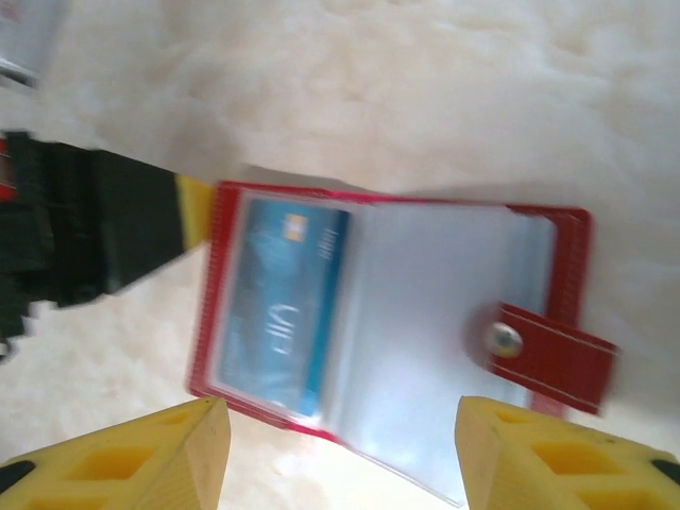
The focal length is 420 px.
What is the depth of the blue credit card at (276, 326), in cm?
18.2
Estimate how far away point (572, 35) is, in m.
0.144
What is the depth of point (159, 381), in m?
0.234
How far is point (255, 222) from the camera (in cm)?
19.0
